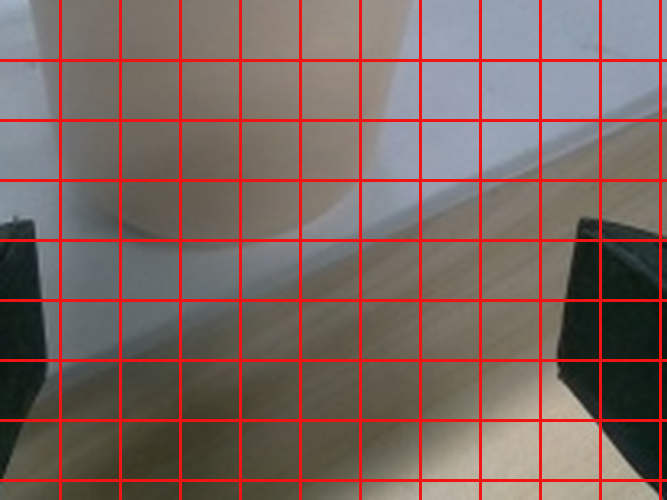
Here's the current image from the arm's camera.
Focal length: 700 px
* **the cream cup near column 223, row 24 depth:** 11.4 centimeters.
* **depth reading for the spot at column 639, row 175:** 23.0 centimeters.
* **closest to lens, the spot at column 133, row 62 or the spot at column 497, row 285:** The spot at column 133, row 62.
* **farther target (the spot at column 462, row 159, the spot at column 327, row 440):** The spot at column 462, row 159.
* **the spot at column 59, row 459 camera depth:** 15.1 centimeters.
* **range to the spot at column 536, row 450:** 17.3 centimeters.
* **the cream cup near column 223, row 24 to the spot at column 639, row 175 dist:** 16.1 centimeters.
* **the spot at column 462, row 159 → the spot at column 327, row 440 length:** 8.6 centimeters.
